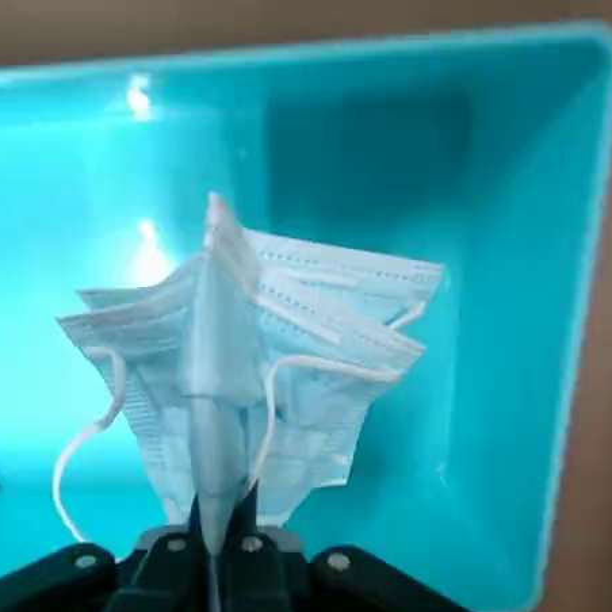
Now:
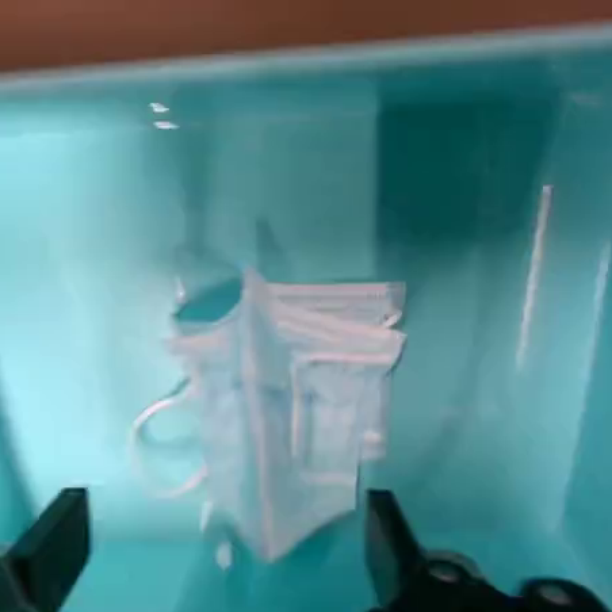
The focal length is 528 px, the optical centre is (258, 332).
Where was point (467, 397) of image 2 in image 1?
hidden
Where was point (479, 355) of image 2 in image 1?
hidden
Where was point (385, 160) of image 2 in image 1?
[279, 162]
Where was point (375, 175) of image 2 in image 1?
[273, 172]
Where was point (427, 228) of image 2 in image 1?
[314, 212]
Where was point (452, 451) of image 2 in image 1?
hidden
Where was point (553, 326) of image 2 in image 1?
hidden
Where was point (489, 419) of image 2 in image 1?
hidden
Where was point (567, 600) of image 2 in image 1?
on the gripper
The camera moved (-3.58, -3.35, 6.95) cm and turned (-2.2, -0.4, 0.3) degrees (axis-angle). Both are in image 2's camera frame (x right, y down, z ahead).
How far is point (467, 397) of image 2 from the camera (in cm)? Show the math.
Match in image 1: hidden, so can't triangulate
Estimated depth ≈ 23.6 cm
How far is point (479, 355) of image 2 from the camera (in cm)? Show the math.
Match in image 1: hidden, so can't triangulate
Estimated depth ≈ 22.8 cm
